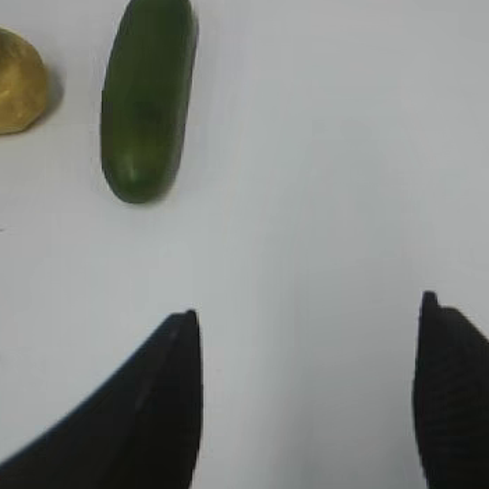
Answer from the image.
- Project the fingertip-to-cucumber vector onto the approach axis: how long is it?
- About 33.7 cm
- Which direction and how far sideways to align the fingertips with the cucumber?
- 9.2 cm to the left
